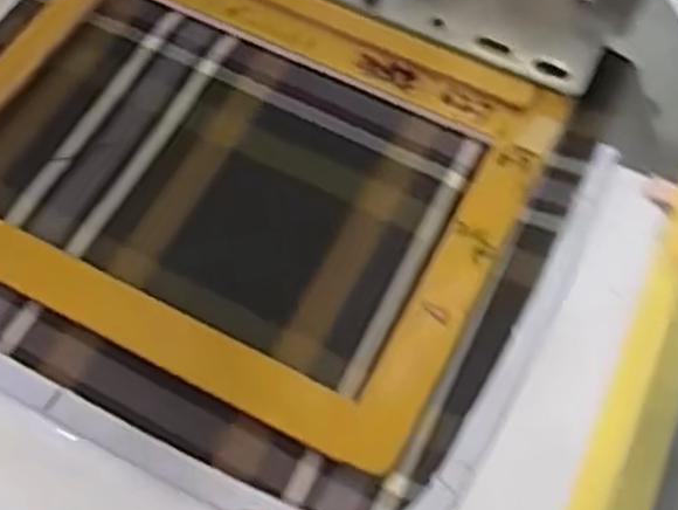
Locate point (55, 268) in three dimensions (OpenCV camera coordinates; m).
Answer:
(-0.102, 0.005, 0.310)

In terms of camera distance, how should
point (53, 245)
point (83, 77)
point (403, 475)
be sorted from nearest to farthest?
point (403, 475) < point (53, 245) < point (83, 77)

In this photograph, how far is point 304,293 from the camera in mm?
309

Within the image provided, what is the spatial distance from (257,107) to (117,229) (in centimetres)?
7.5

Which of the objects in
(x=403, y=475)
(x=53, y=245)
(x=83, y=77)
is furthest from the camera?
(x=83, y=77)

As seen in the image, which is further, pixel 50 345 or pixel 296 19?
pixel 296 19

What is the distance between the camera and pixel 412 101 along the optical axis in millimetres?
346

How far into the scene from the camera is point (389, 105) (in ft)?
1.134

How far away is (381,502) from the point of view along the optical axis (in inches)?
10.93

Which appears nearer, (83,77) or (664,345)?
(664,345)

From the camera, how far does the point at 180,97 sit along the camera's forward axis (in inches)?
13.61

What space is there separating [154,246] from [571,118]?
17.1 cm

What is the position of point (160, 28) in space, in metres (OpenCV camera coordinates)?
(-0.076, -0.097, 0.361)

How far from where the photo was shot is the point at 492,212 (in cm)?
32.2

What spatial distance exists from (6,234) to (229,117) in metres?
0.095

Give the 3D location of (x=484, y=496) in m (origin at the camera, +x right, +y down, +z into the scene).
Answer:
(0.047, 0.077, 0.279)

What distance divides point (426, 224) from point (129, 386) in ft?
0.399

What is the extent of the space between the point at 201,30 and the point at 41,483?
0.193m

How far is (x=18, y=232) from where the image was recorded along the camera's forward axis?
0.315 metres

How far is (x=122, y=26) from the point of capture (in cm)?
36.2

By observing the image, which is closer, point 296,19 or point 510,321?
point 510,321

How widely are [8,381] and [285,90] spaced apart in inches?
6.01

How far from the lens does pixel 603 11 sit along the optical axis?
37.0cm
